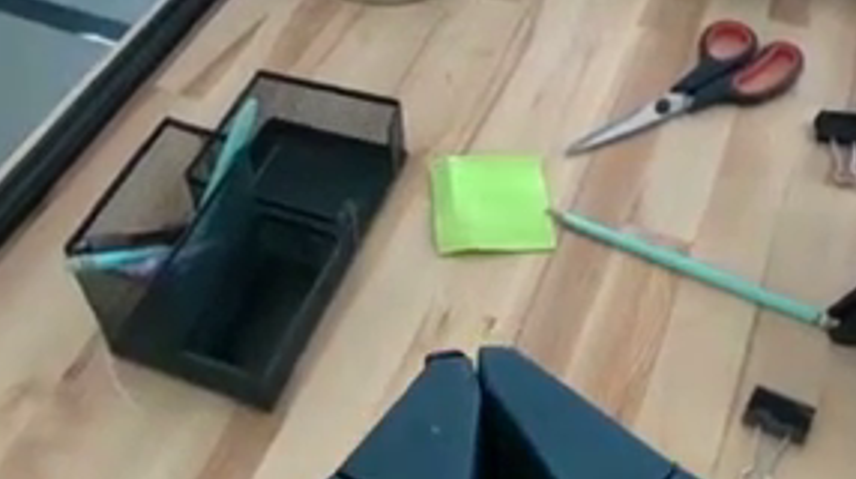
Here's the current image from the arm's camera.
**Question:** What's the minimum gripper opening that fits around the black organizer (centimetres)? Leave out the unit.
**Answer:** 13.5

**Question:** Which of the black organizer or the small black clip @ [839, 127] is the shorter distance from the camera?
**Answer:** black organizer

